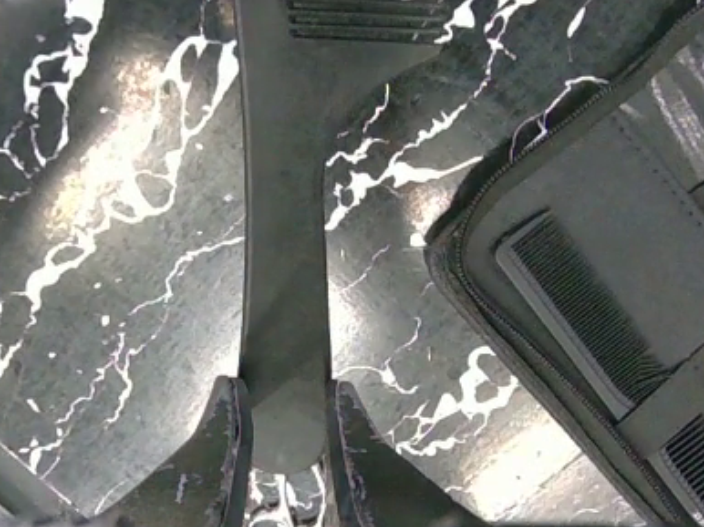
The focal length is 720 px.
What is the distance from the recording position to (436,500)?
0.277 ft

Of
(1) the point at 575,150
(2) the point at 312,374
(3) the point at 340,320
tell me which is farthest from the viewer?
(3) the point at 340,320

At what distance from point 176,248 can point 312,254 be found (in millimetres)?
167

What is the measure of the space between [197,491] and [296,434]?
6.5 cm

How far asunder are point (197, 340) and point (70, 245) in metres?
0.065

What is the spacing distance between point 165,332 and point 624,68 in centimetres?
20.3

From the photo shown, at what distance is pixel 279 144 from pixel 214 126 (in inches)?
6.41

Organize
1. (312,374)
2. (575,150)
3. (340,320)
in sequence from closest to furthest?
(312,374)
(575,150)
(340,320)

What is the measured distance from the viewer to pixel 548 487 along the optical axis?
0.304 meters

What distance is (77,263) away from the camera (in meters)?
0.288

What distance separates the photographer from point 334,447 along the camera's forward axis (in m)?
0.104

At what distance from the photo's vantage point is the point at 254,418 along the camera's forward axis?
118mm

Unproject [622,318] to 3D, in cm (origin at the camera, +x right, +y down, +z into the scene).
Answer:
(10.1, 2.1, 27.4)

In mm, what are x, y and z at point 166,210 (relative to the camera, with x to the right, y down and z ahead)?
(-74, -21, 283)

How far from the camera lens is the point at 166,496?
8.4 cm

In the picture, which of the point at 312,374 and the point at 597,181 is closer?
the point at 312,374

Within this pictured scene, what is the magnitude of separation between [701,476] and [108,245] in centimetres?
25.3

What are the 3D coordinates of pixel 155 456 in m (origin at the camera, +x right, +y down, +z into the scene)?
(-0.087, 0.086, 0.307)

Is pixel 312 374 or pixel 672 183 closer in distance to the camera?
pixel 312 374

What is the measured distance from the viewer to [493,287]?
26.9 cm

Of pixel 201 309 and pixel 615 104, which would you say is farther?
pixel 201 309

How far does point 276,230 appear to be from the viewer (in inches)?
5.06

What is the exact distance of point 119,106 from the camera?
0.274 m
